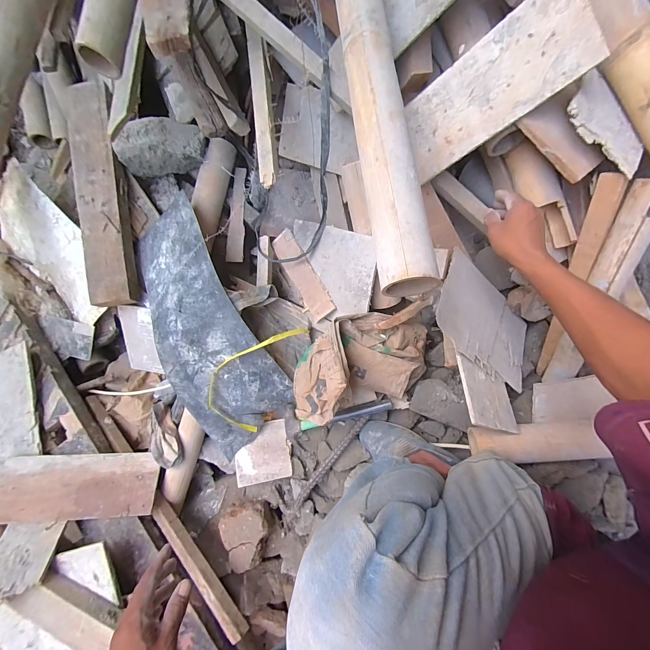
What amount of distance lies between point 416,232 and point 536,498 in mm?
341

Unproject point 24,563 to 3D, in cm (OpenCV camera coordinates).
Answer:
(-56.1, 44.5, 56.3)

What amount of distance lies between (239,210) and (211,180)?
0.296 ft

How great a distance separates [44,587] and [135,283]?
1.972ft

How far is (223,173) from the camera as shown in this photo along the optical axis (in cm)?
74.6

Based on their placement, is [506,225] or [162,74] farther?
[162,74]

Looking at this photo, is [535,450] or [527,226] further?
[535,450]

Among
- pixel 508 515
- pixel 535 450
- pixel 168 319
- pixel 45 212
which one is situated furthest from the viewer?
pixel 45 212

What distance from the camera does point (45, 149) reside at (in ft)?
3.322

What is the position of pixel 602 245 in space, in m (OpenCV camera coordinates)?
(0.423, -0.121, 0.459)

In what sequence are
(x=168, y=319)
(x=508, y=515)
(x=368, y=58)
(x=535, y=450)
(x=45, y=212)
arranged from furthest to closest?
(x=45, y=212) → (x=168, y=319) → (x=535, y=450) → (x=368, y=58) → (x=508, y=515)

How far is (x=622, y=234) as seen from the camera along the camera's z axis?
1.435ft

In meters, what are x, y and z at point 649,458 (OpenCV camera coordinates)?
(0.228, 0.094, 0.211)

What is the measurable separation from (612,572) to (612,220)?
0.479 m

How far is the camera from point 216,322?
1.952ft

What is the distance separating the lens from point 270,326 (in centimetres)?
68.3

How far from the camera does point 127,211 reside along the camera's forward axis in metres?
0.738

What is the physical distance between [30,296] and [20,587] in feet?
2.272

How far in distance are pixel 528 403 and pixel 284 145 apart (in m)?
0.740

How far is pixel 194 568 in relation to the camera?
2.006 ft

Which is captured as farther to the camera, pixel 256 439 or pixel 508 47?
pixel 256 439

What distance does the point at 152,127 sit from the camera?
707mm

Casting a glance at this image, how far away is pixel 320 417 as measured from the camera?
1.787 feet
